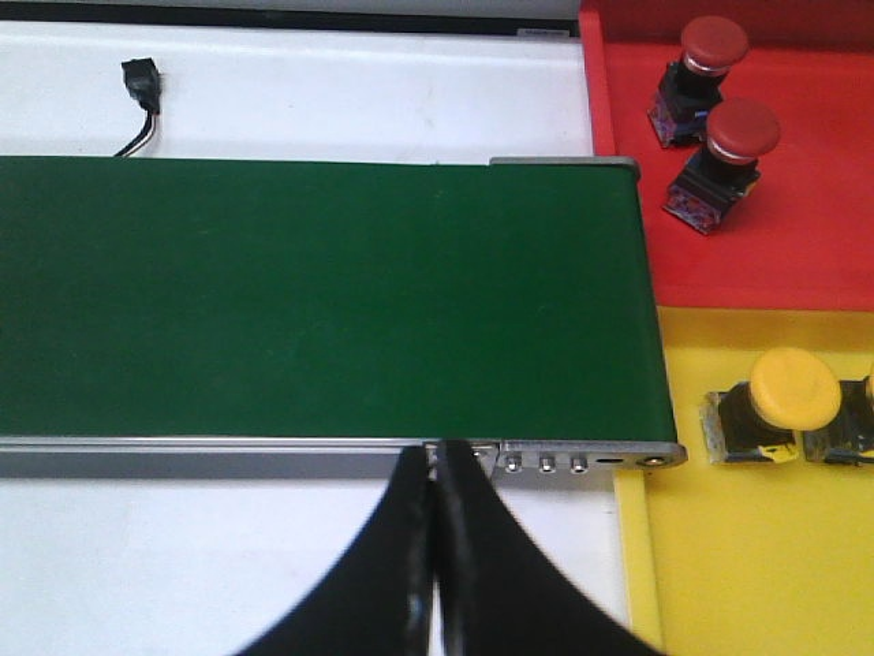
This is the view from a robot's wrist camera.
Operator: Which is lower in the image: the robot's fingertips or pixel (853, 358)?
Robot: The robot's fingertips.
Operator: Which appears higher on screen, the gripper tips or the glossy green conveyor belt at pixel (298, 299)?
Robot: The glossy green conveyor belt at pixel (298, 299).
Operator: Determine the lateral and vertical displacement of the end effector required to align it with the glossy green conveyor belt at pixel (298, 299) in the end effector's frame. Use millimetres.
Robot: Left 68 millimetres / down 35 millimetres.
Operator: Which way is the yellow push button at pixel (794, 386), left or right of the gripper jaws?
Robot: Right.
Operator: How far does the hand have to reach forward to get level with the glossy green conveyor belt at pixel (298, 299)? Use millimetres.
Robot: 201 millimetres.
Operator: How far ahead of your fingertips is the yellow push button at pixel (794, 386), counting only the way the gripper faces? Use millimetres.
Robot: 169 millimetres.
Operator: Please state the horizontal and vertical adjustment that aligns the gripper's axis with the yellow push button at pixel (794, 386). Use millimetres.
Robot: Right 153 millimetres / down 63 millimetres.
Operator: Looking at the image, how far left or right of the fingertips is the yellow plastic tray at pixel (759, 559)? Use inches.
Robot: Right 6.1 inches.
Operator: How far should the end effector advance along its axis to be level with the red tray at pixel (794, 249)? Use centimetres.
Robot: 30.7 centimetres.
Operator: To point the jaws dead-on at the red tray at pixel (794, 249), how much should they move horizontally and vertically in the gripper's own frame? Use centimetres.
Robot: Right 21.6 centimetres / down 3.9 centimetres.
